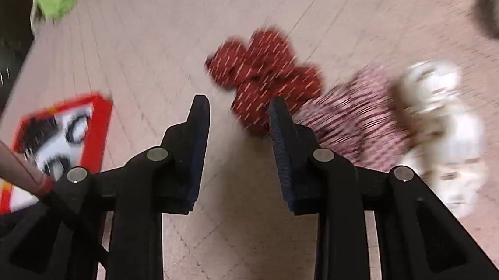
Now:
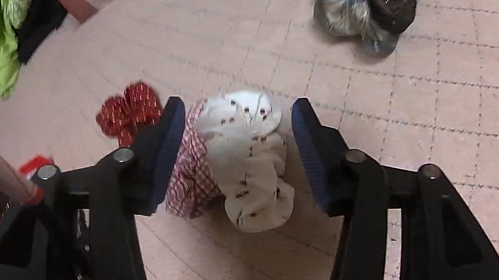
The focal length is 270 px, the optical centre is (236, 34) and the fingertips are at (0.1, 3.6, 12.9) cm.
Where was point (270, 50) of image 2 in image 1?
[431, 28]
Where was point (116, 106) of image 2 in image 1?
[239, 52]
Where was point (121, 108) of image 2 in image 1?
[244, 56]
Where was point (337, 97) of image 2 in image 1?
[494, 90]
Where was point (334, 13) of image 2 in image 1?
out of view
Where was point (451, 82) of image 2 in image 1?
out of view
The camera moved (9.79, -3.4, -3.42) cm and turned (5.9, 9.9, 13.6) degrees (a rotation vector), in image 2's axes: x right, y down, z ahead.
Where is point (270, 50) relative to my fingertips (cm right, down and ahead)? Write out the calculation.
Same point in image 1: (431, 28)
Lens distortion: too large to triangulate
Depth: about 24.8 cm
Right of the camera = (x - centre x) * depth / focal length = (270 - 236) * 24.8 / 270 = 3.1 cm
Down from the camera = (y - centre y) * depth / focal length = (50 - 34) * 24.8 / 270 = 1.5 cm
From the fingertips = (right, down, depth) - fingertips = (3.1, 1.5, 24.8) - (0.1, 3.6, 12.9) = (3.0, -2.1, 11.9) cm
Would the fingertips close on that exact spot? no
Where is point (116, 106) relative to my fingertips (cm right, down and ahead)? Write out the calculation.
Same point in image 1: (239, 52)
Lens distortion: too large to triangulate
Depth: about 26.3 cm
Right of the camera: about -13.0 cm
Down from the camera: about 7.8 cm
From the fingertips = (right, down, depth) - fingertips = (-13.0, 7.8, 26.3) - (0.1, 3.6, 12.9) = (-13.1, 4.2, 13.4) cm
Would the fingertips close on that exact spot? no
